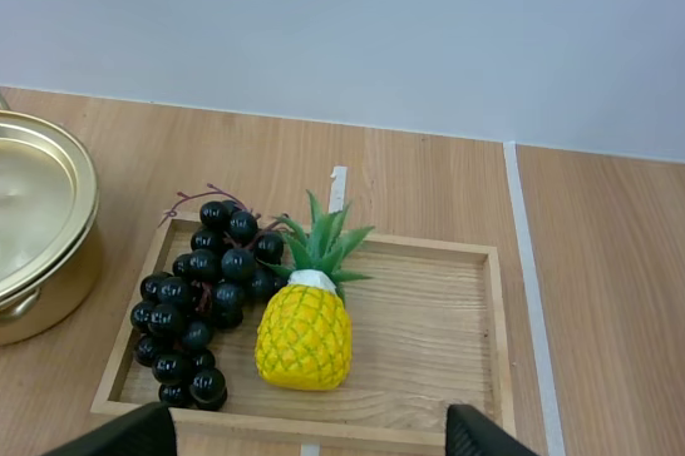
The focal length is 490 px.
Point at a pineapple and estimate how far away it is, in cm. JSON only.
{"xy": [302, 352], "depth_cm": 27.9}
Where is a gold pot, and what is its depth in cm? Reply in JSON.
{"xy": [29, 183], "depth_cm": 31.2}
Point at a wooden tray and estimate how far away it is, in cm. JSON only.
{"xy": [430, 338], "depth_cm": 35.3}
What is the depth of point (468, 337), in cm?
35.6
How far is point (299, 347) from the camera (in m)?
0.28
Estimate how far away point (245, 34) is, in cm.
40.1
